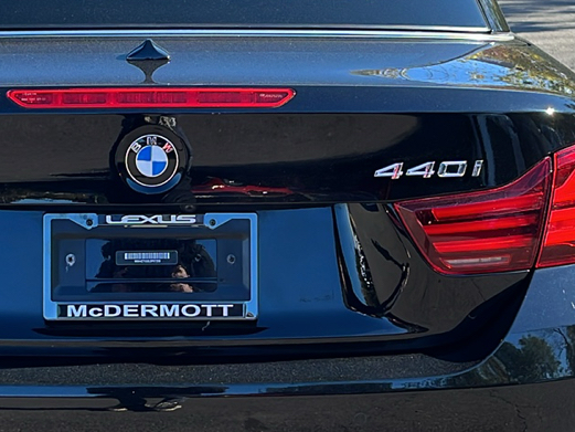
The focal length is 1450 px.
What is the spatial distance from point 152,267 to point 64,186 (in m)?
0.19

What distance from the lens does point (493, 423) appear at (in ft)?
7.93

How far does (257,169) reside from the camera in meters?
2.32

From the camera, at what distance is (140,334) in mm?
2326

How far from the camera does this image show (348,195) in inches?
92.7

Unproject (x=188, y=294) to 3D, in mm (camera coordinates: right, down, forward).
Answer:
(-160, 126, 2332)

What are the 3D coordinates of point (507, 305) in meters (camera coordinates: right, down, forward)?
(0.36, 0.15, 2.45)

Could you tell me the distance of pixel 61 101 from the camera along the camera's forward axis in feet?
7.62

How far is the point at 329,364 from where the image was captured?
92.7 inches

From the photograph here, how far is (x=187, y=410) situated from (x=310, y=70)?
0.63 metres

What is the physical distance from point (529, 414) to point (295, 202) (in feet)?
1.74

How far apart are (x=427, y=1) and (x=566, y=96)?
726 mm

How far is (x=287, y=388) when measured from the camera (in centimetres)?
232

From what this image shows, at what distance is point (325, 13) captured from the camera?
3.08m

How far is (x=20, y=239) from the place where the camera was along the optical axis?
2.31 m

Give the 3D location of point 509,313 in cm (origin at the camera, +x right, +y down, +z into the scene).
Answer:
(37, 16, 245)

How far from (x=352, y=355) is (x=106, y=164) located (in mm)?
504

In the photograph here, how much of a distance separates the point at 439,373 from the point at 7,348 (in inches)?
27.7
